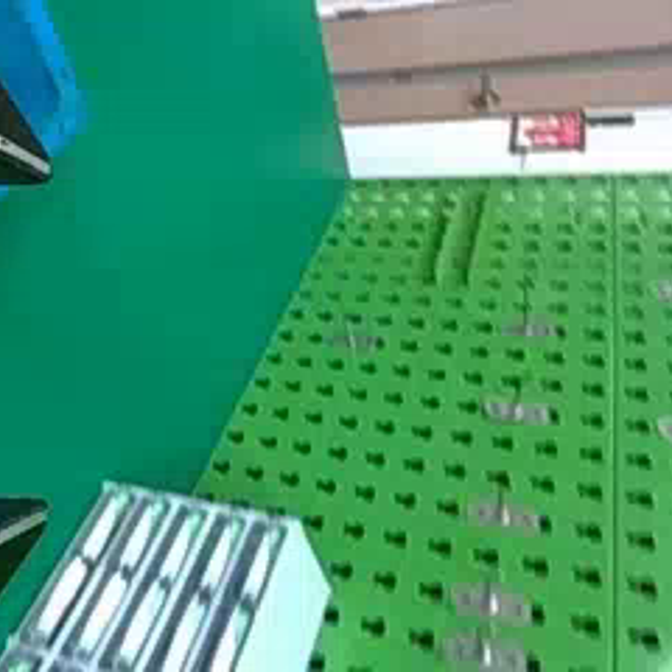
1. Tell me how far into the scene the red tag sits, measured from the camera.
1.447m
